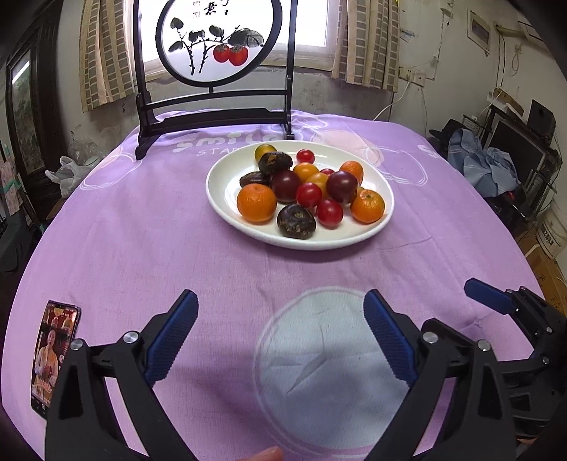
**distance from camera to the purple tablecloth at [142, 231] (centimeters)?**
About 24.4 centimetres

**camera to the point at [202, 241] distance pls
[centimeters]**
About 24.0 centimetres

**Is the point at [190, 308] or the point at [199, 277] the nearer one?**
The point at [190, 308]

**How far away does the point at [228, 149] sit from the point where this was shot (centimeters)?**
About 38.1 centimetres

**distance from camera to the point at [370, 203] (centimeters)?**
About 23.8 centimetres

**closest to cam between the point at [307, 115] and the point at [228, 314]?**
The point at [228, 314]

**How far is the point at [199, 277] away from the point at [228, 314] (centimeters)?**
About 5.2 centimetres

